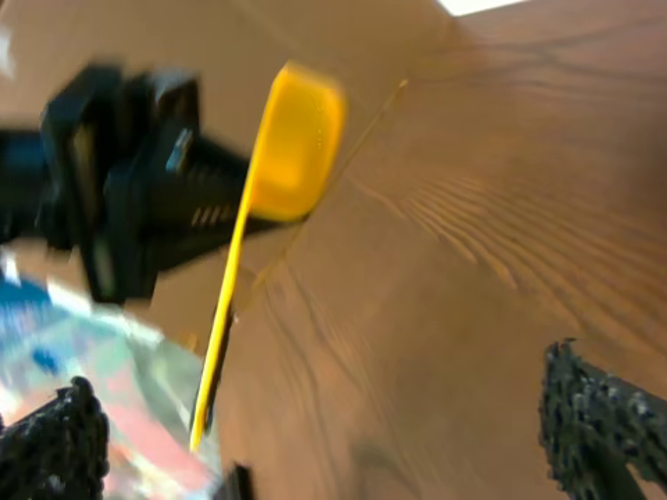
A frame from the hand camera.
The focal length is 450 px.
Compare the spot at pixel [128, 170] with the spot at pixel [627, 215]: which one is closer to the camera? spot at pixel [128, 170]
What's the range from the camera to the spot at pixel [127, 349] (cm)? 98.6
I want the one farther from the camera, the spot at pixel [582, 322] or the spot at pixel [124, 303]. spot at pixel [582, 322]
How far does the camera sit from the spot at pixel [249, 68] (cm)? 77.5
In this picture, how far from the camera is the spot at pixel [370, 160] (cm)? 79.4
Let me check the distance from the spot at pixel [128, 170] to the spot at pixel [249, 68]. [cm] 66.6
